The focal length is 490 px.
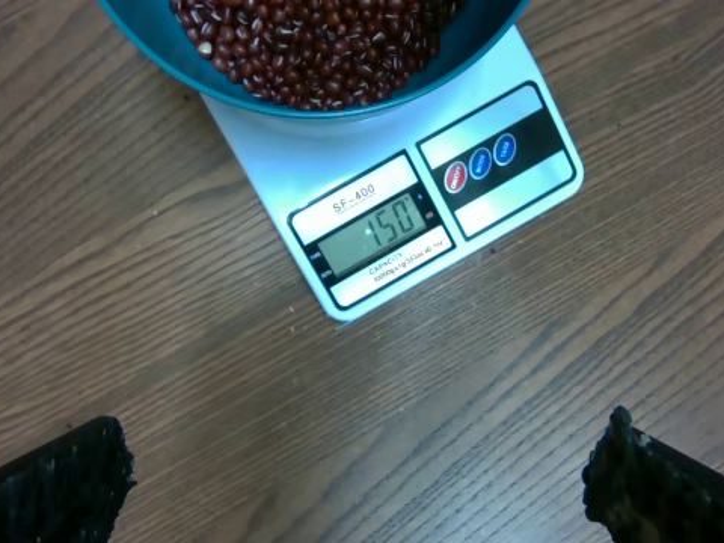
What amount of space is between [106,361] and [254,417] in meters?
0.082

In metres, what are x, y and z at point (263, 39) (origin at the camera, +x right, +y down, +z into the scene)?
(-0.041, -0.096, 0.203)

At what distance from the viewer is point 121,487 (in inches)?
3.74

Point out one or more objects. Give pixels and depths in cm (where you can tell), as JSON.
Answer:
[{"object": "scale", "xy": [404, 190], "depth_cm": 24.2}, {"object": "bowl", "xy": [156, 27]}, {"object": "wooden table", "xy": [112, 302], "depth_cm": 25.7}, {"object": "beans", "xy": [293, 36], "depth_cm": 20.3}]

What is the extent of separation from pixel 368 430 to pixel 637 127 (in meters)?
0.221

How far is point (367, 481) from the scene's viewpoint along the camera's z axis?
26.3 centimetres

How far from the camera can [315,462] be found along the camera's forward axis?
26.2 cm

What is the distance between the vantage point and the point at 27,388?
0.841 ft

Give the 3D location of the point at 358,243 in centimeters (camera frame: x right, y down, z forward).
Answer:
(-0.2, -1.4, 24.3)

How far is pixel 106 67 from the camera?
25.5 cm

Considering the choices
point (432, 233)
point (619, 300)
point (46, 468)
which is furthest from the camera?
point (619, 300)

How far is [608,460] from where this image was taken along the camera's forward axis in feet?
0.311

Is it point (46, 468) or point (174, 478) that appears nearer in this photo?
point (46, 468)

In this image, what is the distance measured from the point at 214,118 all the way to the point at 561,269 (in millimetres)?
196

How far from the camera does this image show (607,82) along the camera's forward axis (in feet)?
0.864

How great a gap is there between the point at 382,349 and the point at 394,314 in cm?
2.0

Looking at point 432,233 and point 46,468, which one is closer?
point 46,468

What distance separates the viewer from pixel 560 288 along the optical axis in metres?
0.265
